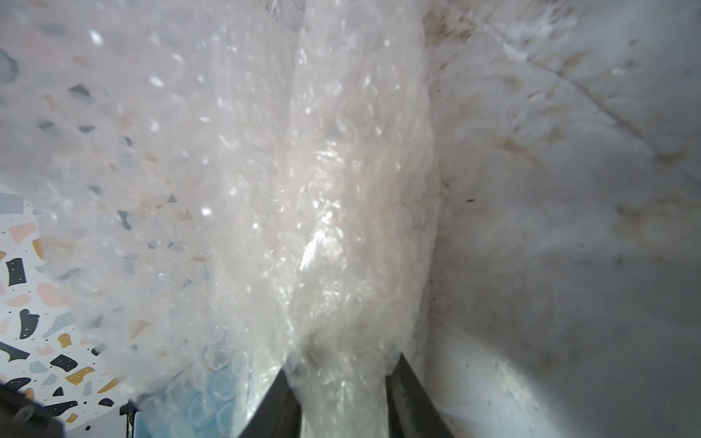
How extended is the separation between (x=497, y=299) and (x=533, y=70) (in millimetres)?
78

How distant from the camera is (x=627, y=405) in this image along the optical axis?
0.228ft

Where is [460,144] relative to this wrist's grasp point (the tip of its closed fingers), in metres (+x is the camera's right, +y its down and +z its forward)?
(0.048, -0.080, 0.009)

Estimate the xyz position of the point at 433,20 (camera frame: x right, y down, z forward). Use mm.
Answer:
(40, -84, 111)

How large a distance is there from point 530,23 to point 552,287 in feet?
0.28

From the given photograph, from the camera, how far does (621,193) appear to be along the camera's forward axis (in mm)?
69

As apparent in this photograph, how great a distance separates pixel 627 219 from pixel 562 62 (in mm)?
49

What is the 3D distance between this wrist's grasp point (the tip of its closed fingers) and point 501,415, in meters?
0.06

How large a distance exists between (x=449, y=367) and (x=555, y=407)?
0.04 m

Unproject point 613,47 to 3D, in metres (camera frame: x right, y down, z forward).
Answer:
(0.076, -0.045, 0.070)

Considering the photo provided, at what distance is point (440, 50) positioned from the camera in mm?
109

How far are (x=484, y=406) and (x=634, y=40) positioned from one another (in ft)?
0.41

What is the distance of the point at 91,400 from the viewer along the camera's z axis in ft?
1.97

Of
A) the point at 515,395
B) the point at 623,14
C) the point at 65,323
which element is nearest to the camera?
the point at 623,14

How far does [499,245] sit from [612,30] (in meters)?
0.07

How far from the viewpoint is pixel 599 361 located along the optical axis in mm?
74

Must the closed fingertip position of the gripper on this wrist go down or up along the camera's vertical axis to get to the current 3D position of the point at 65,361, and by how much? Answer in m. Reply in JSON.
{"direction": "down", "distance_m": 0.263}

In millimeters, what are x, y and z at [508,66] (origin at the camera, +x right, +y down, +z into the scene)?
(60, -52, 90)

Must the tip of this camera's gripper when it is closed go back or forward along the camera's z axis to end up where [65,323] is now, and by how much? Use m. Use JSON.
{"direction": "forward", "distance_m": 0.472}

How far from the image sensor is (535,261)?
3.36 inches

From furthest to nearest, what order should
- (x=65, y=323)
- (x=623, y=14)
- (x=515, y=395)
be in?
1. (x=65, y=323)
2. (x=515, y=395)
3. (x=623, y=14)

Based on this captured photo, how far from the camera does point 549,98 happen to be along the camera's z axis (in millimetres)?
81

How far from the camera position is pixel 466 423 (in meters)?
0.11

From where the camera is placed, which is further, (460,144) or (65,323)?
(65,323)

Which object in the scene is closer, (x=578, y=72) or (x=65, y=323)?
(x=578, y=72)

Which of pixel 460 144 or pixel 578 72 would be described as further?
pixel 460 144

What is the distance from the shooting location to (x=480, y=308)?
10.1cm
